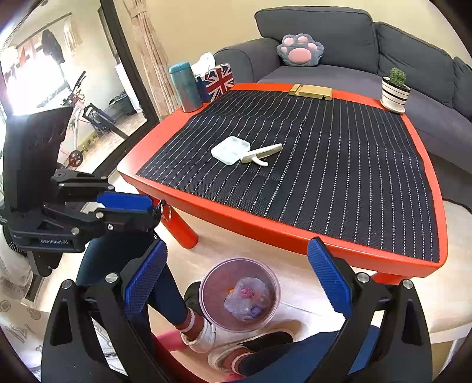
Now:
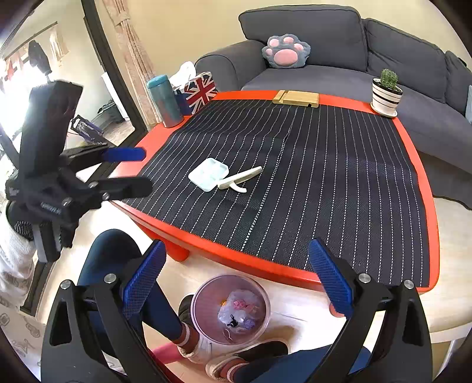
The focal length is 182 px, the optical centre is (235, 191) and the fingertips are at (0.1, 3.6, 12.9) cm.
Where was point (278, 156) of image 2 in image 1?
[296, 137]
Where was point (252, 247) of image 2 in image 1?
[274, 213]
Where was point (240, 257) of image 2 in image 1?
[263, 222]
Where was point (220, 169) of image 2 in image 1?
[242, 146]
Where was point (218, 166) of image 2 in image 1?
[239, 143]
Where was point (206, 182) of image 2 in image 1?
[228, 157]
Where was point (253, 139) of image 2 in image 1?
[272, 122]
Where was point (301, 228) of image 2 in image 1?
[320, 200]
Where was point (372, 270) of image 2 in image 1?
[387, 242]
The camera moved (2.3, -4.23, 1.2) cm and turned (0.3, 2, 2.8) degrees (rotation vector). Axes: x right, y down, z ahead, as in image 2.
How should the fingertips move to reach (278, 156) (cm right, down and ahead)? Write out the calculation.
Match in image 1: (296, 137)
Lens distortion: too large to triangulate
Depth by eye ≈ 31.5 cm
Right of the camera ≈ 7.6 cm
Down from the camera ≈ -6.2 cm
Offset = (right, down, depth) - fingertips = (7.6, -6.2, 31.5) - (0.1, 3.6, 12.9) = (7.5, -9.8, 18.6) cm
Between the fingers? no
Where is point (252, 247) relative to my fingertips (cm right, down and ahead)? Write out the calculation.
Match in image 1: (274, 213)
Lens distortion: small
With the camera's turn undone = (274, 213) rotated by (-0.3, -2, -2.8) degrees = (268, 212)
Shift in y = 212 - 247 = -35 px
Pixels from centre = 212 - 191 = 21 px
Depth = (focal length × move down - pixels from centre × move ahead) / shift = (182 × (-4.23) - 21 × 1.2) / (-35) = (-769.86 - 25.2) / (-35) = -795.06 / (-35) = 22.7 cm
Right of the camera ≈ 2.1 cm
Down from the camera ≈ 7.3 cm
Offset = (right, down, depth) - fingertips = (2.1, 7.3, 22.7) - (0.1, 3.6, 12.9) = (2.0, 3.7, 9.8) cm
Between the fingers? no
